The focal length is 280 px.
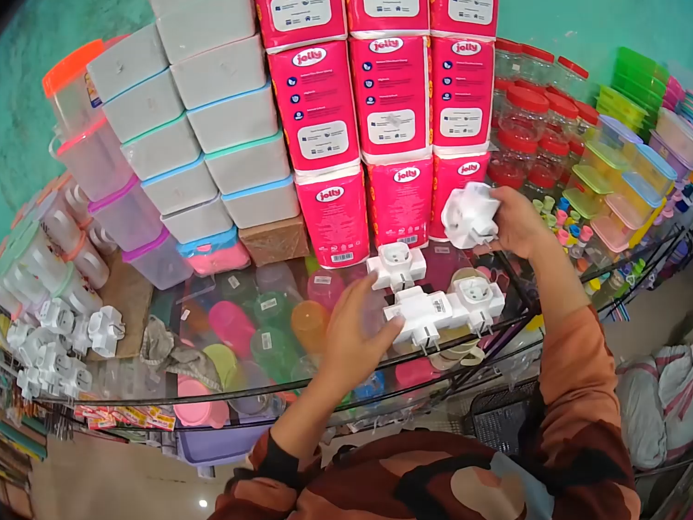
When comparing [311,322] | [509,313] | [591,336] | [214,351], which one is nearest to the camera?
[591,336]

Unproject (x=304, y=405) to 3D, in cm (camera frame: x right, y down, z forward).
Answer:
(-4.9, 15.8, 28.0)

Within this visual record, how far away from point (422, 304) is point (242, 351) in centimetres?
36.0

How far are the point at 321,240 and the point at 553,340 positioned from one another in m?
0.363

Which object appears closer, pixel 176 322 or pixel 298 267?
pixel 176 322

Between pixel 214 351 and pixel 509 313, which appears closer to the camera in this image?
pixel 509 313

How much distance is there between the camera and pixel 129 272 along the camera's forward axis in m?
0.495

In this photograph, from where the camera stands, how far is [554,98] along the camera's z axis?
1.299ft

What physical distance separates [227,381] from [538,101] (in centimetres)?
78.8

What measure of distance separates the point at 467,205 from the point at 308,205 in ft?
0.709

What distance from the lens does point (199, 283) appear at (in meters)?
0.531

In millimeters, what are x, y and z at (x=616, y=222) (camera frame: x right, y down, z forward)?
(597, -92, 407)

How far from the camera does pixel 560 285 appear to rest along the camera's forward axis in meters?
0.269

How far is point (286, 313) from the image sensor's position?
490 millimetres

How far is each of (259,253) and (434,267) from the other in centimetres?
33.0

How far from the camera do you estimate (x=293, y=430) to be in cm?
27.3

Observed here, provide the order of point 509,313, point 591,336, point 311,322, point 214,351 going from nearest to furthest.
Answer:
point 591,336
point 509,313
point 311,322
point 214,351

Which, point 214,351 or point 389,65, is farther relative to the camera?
point 214,351

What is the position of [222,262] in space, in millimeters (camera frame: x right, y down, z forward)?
(-217, 3, 461)

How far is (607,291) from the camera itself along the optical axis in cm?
65.6

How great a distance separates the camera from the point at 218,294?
1.758 ft

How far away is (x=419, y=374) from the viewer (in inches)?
25.98

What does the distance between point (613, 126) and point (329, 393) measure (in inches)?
25.61
